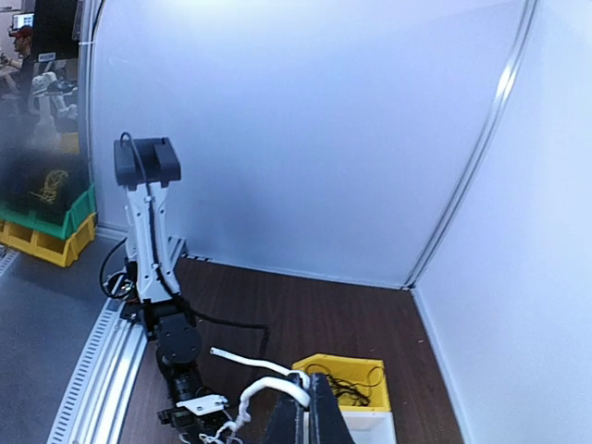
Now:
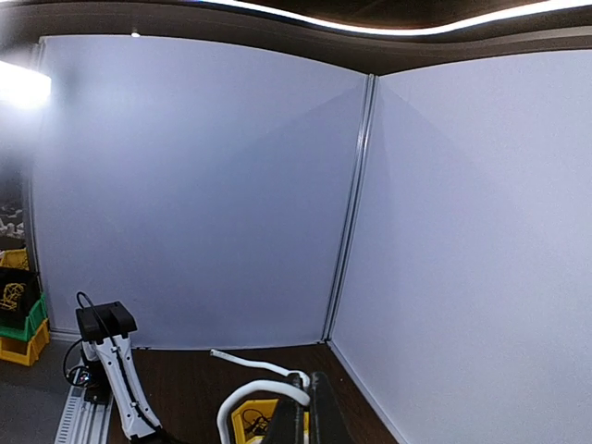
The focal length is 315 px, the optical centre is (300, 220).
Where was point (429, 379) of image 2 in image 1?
[524, 379]
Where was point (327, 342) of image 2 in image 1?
[411, 290]
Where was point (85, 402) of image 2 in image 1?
[121, 320]
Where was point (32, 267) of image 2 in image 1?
[84, 152]
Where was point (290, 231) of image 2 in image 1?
[407, 153]
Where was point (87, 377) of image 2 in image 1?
[129, 288]
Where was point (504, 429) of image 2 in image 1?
out of view
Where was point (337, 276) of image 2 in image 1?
[443, 218]
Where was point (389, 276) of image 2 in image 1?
[514, 239]
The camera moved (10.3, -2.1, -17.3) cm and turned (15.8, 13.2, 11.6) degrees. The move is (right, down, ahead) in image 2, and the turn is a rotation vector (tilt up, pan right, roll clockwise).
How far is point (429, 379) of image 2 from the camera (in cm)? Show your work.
Match in image 1: (524, 379)
Lens distortion: too large to triangulate
Estimated depth ≈ 63.9 cm
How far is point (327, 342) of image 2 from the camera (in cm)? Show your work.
Match in image 1: (411, 290)
Lens distortion: too large to triangulate
Estimated depth ≈ 109.9 cm
